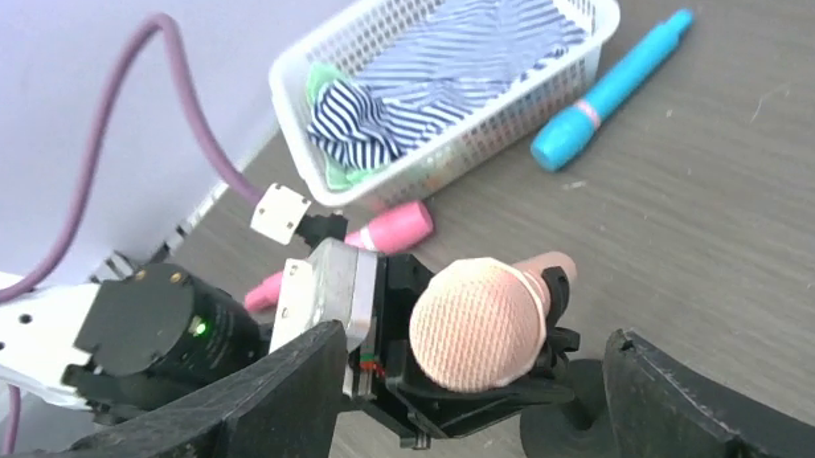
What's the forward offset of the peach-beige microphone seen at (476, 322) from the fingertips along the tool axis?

38 millimeters

